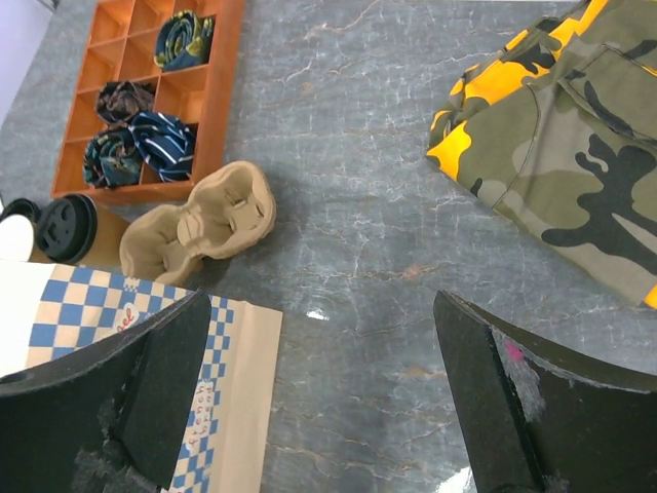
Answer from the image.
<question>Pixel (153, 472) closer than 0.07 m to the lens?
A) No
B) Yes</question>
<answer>A</answer>
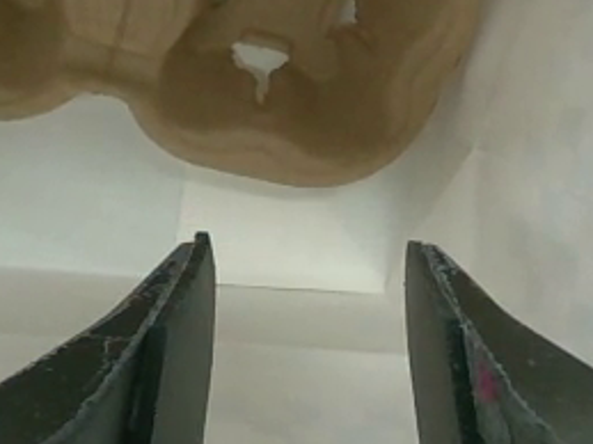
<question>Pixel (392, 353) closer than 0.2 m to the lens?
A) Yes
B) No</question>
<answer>B</answer>
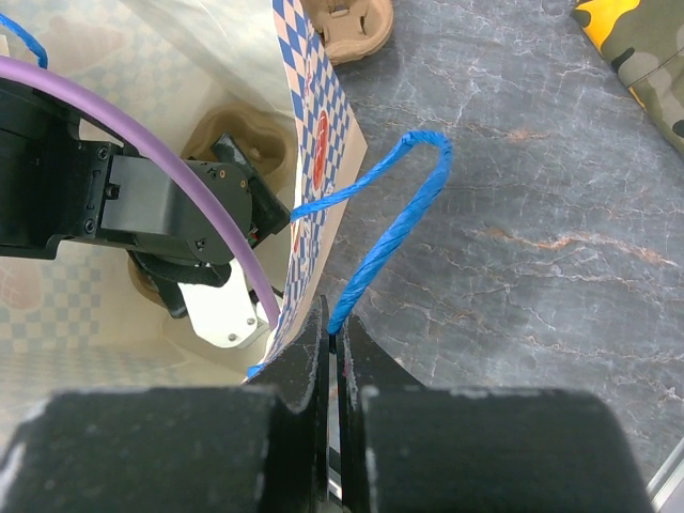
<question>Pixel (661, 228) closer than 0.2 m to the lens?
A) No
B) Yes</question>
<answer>A</answer>
